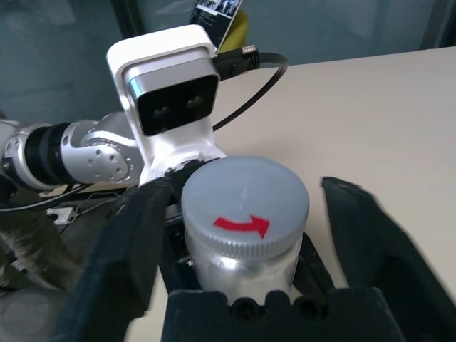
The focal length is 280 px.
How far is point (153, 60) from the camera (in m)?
0.14
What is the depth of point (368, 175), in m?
0.35
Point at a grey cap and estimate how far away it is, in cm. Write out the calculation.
Pixel: (246, 203)
Edges: (182, 206), (308, 206)
Apparent size = 308 - 182 = 126 px
Real size ~ 5.1 cm
Distance from the camera = focal length * real size / apparent size = 280 * 5.1 / 126 = 11.3 cm
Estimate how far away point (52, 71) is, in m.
1.23
